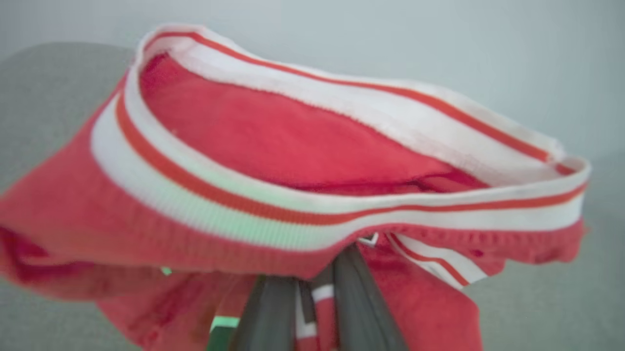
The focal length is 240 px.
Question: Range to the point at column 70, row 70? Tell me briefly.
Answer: The point at column 70, row 70 appears at a camera distance of 21.2 cm.

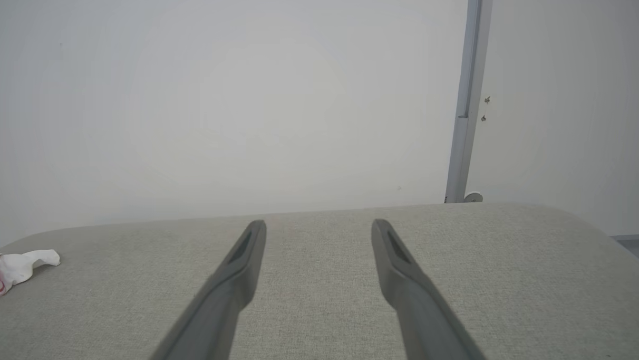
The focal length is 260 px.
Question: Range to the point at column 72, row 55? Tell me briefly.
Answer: The point at column 72, row 55 appears at a camera distance of 48.2 cm.

